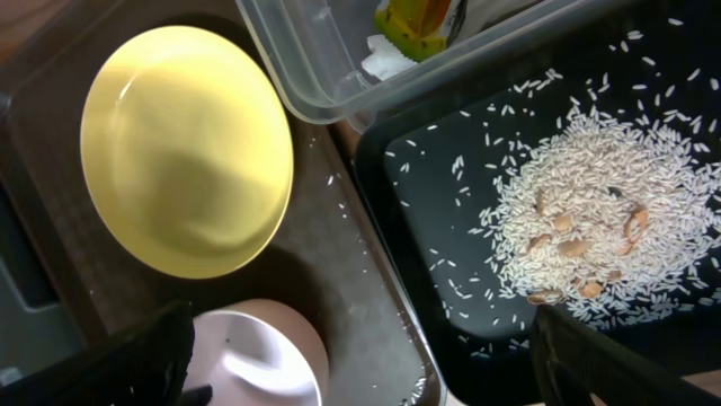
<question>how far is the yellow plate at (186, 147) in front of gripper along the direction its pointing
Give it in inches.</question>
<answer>8.1 in</answer>
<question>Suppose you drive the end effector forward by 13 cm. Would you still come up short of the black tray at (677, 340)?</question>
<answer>No</answer>
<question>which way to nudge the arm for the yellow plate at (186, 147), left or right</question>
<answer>Left</answer>
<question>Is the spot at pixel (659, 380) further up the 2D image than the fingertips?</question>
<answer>No</answer>
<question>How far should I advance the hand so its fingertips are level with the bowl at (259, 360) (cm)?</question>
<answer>14.1 cm</answer>
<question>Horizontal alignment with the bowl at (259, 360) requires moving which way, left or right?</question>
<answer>Left</answer>
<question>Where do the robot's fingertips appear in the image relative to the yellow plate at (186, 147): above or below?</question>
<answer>Below</answer>
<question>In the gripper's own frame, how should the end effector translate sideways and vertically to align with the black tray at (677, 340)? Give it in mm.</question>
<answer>194 mm right, 96 mm down</answer>
